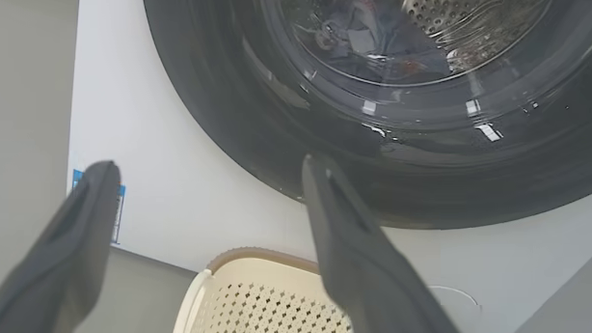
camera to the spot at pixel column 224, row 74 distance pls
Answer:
Around 420mm
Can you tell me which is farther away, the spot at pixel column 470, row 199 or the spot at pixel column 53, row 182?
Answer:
The spot at pixel column 53, row 182
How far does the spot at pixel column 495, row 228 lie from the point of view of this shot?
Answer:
Around 543mm
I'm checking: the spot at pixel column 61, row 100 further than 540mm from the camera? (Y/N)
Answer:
Y
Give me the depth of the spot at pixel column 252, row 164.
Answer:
Around 465mm
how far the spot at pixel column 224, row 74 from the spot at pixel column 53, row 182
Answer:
Around 405mm
